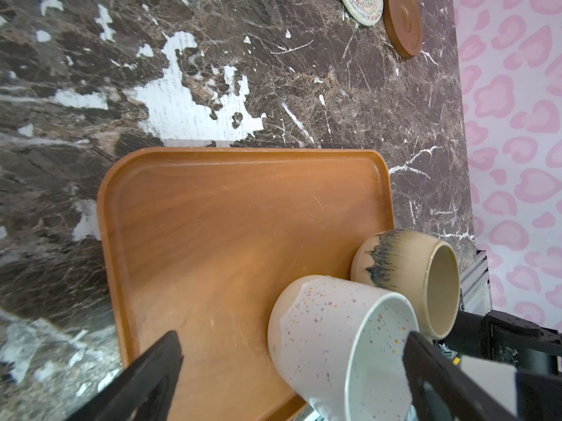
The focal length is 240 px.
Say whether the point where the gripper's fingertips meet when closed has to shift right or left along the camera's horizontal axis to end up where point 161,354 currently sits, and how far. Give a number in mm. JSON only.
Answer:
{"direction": "left", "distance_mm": 44}

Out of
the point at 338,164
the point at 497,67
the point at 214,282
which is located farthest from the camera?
the point at 497,67

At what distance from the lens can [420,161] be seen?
0.40 meters

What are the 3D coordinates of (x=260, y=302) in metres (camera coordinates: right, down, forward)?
(-0.017, 0.075, 0.206)

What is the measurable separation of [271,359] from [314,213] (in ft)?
0.44

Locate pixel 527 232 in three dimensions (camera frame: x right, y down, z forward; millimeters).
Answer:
(578, 49, 528)

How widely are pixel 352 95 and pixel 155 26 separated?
0.716 feet

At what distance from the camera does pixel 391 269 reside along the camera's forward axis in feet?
0.70

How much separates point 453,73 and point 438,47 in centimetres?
8.5

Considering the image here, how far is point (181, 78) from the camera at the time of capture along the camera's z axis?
180mm

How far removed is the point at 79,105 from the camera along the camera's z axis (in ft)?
0.48

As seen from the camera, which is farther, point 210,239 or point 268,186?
point 268,186

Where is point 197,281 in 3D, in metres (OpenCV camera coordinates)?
(-0.061, 0.049, 0.177)

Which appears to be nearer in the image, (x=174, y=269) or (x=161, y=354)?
(x=161, y=354)

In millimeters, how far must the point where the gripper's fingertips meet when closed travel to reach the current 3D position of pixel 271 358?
137

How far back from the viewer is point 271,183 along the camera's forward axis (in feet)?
0.71

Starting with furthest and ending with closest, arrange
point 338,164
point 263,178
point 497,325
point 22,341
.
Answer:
point 497,325 → point 338,164 → point 263,178 → point 22,341

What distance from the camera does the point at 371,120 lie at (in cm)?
31.8

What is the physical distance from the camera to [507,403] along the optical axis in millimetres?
91

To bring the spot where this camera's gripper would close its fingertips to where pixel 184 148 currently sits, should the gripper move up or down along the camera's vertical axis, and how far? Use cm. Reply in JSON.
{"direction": "up", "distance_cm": 9.0}

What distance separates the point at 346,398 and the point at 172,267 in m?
0.13

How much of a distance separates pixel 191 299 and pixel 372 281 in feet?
0.53

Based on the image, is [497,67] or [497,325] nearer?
[497,325]

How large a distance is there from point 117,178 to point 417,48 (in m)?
0.47

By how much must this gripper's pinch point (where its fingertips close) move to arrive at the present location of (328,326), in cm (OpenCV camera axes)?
(2.8, 2.0, 5.9)

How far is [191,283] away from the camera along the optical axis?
0.574 ft

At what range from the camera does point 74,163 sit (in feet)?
0.47
